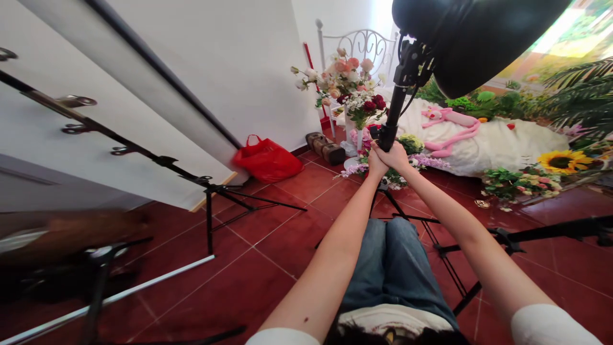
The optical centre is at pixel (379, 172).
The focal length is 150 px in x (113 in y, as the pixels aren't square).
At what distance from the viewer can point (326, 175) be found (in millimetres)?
1566

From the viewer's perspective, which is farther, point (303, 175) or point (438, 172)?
point (438, 172)

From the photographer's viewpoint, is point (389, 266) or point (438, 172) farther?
point (438, 172)

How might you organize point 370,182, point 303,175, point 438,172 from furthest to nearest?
point 438,172, point 303,175, point 370,182

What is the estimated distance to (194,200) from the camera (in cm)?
81.5

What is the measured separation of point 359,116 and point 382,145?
74.1cm

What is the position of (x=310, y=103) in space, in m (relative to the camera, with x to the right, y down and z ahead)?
(-0.604, -0.805, 1.344)

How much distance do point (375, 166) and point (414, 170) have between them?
0.334 feet

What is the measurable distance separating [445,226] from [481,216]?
5.073 feet

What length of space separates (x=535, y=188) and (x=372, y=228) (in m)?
1.142

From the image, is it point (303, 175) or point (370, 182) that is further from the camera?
point (303, 175)

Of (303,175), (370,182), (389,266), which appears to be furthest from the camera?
(303,175)

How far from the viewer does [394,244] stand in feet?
1.764

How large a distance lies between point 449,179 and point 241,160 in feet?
6.367

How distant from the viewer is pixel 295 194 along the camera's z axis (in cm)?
130.6

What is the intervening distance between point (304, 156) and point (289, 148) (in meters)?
0.184

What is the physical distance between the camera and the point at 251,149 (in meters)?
1.222

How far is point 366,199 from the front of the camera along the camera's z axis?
32.1cm

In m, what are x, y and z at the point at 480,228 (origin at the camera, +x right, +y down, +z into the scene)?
(0.176, 0.129, 0.267)

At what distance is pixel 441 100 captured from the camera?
2188 mm

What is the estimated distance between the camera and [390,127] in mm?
340

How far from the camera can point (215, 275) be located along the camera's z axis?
83.6cm

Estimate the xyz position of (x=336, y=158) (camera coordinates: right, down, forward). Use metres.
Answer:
(-0.430, -0.184, 1.542)
